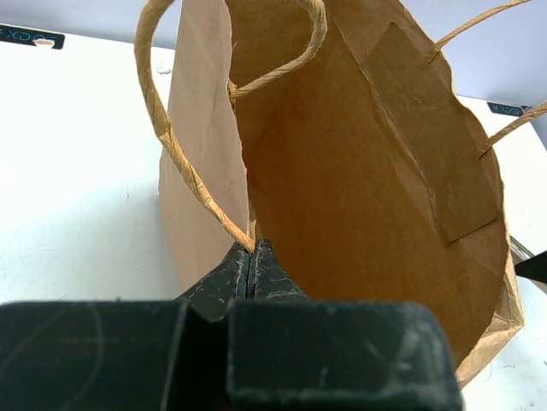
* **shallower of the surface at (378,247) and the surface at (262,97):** The surface at (378,247).
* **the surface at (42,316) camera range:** 3.4 cm.
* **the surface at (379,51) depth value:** 24.0 cm.
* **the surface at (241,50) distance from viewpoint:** 27.1 cm.
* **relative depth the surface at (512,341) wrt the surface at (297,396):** 46.8 cm.
